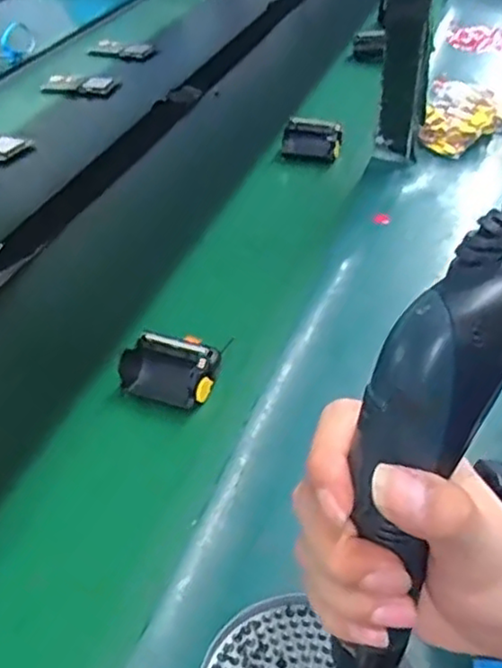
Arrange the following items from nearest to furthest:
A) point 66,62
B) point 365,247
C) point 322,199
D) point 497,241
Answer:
1. point 497,241
2. point 365,247
3. point 322,199
4. point 66,62

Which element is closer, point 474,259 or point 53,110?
point 474,259

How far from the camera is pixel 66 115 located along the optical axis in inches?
40.26

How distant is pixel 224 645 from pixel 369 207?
51.6cm

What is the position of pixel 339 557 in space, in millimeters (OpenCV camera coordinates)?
(33, 83, 242)

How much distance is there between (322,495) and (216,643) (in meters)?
0.167

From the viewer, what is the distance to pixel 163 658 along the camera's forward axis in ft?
1.190

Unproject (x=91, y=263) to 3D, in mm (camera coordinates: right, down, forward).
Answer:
(-164, -71, 681)

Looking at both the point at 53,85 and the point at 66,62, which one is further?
the point at 66,62

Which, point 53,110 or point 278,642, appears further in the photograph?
point 53,110

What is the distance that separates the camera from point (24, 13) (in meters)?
1.805

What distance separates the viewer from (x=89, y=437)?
1.605 ft

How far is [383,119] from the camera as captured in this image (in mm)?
789

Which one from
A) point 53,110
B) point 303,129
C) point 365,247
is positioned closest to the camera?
point 365,247

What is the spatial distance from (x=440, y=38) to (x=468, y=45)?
0.053 meters

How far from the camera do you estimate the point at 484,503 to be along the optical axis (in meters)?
0.275

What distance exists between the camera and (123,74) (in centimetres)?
112.5

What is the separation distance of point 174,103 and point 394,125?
1.207ft

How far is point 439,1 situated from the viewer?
4.813ft

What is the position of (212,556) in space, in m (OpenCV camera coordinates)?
(-0.025, 0.140, 0.409)

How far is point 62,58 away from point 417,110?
77.5cm

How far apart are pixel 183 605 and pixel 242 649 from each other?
0.049m

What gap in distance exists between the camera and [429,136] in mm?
838
